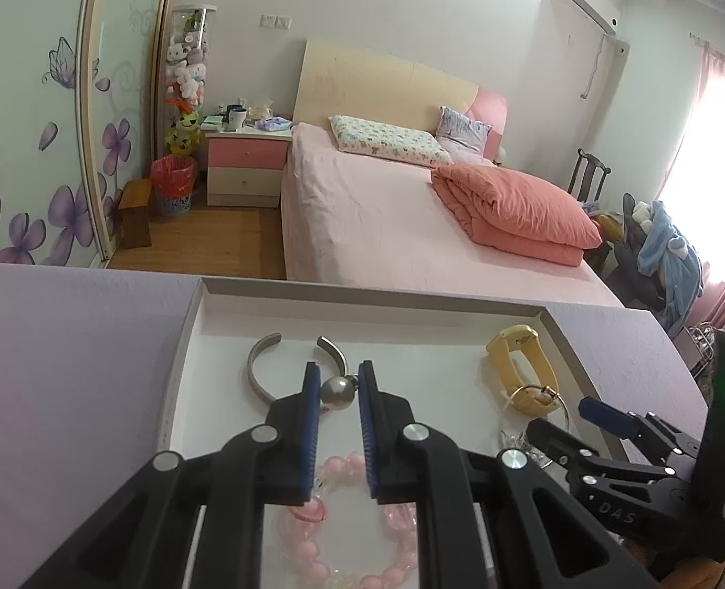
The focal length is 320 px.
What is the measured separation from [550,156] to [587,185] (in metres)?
0.474

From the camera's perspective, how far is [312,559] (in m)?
0.118

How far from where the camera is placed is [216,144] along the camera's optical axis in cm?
144.8

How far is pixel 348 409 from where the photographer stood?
20.2 cm

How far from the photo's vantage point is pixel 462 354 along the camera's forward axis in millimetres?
267

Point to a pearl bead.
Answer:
(337,392)

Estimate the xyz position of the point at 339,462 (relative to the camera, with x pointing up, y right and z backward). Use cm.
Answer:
(-9.4, -1.1, -16.3)

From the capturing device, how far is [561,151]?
2333mm

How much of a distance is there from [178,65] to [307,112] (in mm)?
835

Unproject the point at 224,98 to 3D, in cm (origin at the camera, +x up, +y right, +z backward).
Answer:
(118.5, -80.7, -155.2)

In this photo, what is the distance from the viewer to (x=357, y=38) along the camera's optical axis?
1496 millimetres

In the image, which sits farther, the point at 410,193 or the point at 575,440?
the point at 410,193

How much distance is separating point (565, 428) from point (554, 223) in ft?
3.713

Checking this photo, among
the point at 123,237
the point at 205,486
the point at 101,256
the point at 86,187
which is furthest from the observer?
the point at 123,237

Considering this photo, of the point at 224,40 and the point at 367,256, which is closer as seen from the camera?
the point at 367,256

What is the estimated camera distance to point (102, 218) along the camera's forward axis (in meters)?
1.032

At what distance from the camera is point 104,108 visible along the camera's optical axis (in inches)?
33.30

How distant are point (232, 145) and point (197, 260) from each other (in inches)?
25.98
